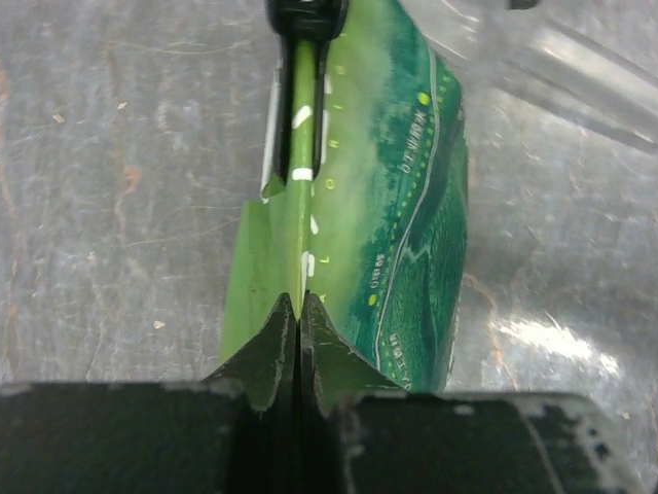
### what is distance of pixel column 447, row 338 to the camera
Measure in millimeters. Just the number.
238

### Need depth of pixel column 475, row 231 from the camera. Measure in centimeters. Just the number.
31.3

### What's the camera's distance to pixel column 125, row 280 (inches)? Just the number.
14.6

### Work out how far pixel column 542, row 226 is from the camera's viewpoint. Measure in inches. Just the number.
12.0

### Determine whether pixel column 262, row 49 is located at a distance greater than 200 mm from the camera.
yes

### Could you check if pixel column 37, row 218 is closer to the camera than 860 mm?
yes

